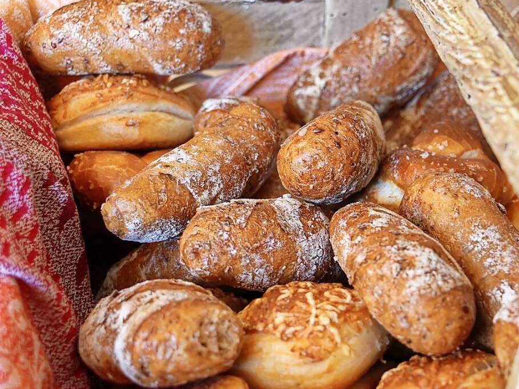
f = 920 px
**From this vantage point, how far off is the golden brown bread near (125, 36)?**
Approximately 0.673 metres.

